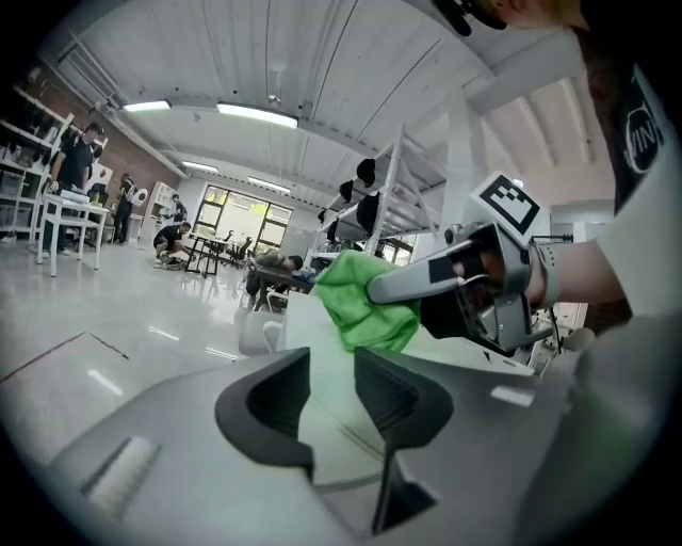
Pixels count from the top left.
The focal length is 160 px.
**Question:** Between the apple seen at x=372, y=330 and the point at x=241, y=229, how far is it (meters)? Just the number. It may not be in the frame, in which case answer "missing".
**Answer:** missing

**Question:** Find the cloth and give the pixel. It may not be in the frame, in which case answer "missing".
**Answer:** x=362, y=309

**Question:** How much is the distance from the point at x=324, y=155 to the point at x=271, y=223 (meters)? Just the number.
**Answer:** 2.53

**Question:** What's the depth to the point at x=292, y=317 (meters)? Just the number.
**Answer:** 0.36

